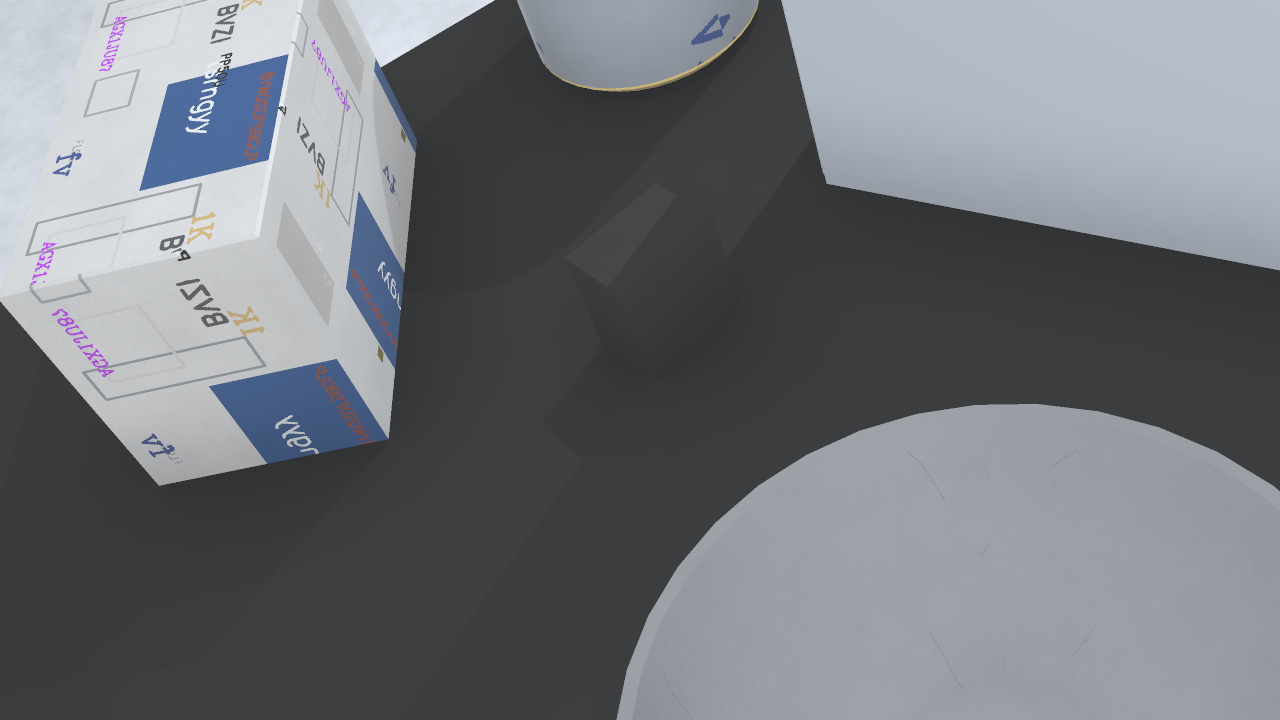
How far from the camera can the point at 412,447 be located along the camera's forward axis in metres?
0.399

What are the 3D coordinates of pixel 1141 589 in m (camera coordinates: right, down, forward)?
(0.099, 0.045, 0.302)

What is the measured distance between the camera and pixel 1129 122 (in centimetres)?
34.9

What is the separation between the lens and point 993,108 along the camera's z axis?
14.47 inches

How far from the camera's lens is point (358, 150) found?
425mm

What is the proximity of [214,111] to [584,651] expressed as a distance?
0.163 m

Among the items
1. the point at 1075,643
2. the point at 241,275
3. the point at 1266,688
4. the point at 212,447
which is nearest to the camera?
the point at 1266,688

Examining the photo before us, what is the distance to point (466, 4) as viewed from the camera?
1725 mm

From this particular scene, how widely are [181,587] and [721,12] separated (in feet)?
0.739

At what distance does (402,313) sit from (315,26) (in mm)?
82

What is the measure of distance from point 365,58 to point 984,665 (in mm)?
253

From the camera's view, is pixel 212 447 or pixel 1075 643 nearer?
pixel 1075 643

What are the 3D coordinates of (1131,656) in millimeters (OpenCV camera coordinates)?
(98, 59, 302)

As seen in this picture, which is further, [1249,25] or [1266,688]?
[1249,25]

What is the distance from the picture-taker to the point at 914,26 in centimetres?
36.0

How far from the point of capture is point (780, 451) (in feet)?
1.202

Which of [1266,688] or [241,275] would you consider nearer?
[1266,688]

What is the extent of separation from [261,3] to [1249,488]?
0.908 feet

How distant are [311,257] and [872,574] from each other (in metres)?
0.158

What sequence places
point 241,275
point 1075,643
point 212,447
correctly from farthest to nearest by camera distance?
point 212,447
point 241,275
point 1075,643

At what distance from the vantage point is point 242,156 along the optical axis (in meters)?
0.366

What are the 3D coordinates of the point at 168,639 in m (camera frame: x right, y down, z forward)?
(-0.117, 0.070, 0.379)

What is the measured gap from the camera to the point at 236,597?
1.254 feet
